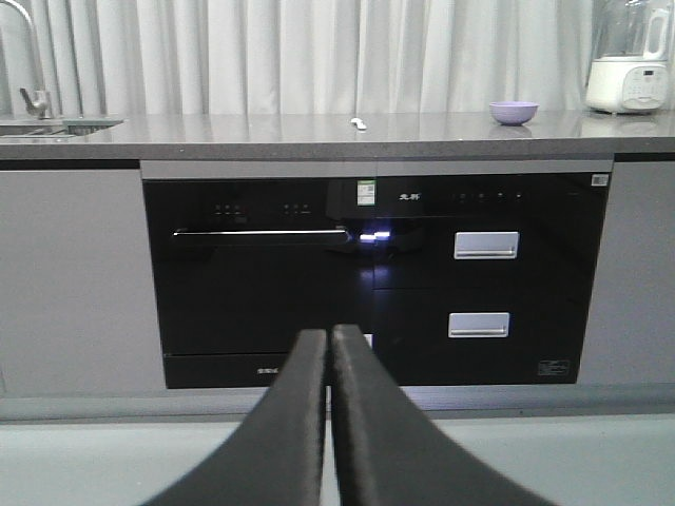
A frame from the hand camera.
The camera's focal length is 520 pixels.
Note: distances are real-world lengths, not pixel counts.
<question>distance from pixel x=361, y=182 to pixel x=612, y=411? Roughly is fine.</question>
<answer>Estimated: 1.0 metres.</answer>
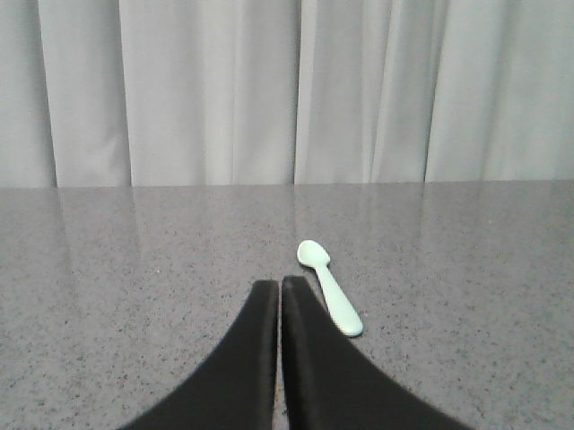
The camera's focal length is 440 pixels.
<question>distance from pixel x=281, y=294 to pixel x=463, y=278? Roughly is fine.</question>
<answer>Estimated: 0.4 metres.</answer>
